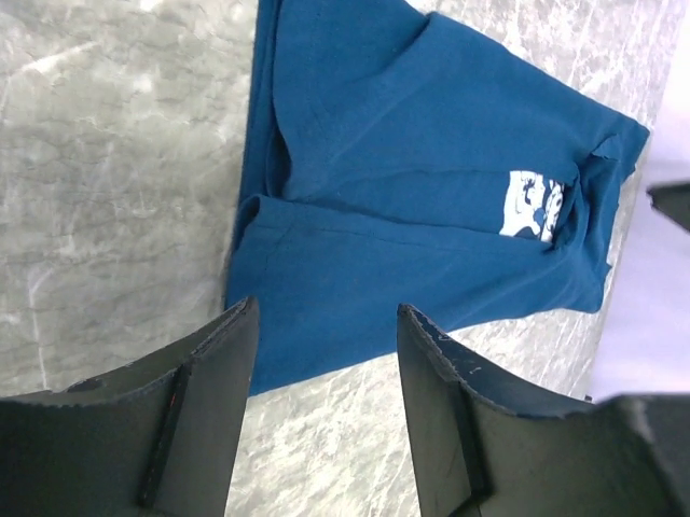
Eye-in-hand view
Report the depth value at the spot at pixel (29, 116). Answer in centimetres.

13.8 centimetres

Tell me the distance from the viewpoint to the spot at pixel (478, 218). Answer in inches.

13.6 inches

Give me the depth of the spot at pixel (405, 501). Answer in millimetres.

378 millimetres

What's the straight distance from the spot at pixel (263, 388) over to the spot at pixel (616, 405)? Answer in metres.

0.207 metres

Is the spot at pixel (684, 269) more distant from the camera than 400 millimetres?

yes

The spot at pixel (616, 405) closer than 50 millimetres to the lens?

yes

